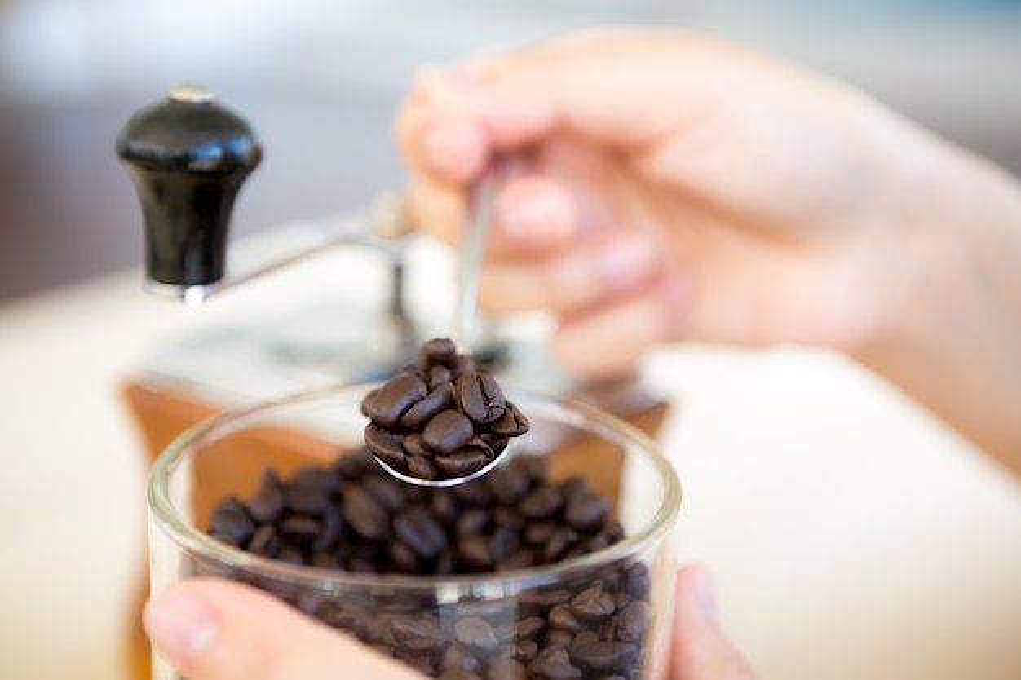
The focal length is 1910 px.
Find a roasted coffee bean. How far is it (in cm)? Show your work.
Location: (605, 656)
Edge pixels: (571, 656), (636, 654)
Size in the image = √((636 - 571)² + (656 - 654)²) = 65 px
Actual size ≈ 1.1 cm
Depth = focal length · actual size / size in the image = 1910 · 1.1 / 65 = 32.3 cm
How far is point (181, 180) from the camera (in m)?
0.36
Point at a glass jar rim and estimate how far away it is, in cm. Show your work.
Location: (362, 579)
Edge pixels: (152, 506), (676, 506)
Size in the image = 676 - 152 = 524 px
Actual size ≈ 8.8 cm
Depth = focal length · actual size / size in the image = 1910 · 8.8 / 524 = 32.1 cm
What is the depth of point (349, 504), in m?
0.37
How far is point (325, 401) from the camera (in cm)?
37.0
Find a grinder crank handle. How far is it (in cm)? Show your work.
Location: (186, 183)
Edge pixels: (183, 295), (190, 83)
Size in the image = √((190 - 183)² + (295 - 83)²) = 212 px
Actual size ≈ 4.0 cm
Depth = focal length · actual size / size in the image = 1910 · 4.0 / 212 = 36.0 cm
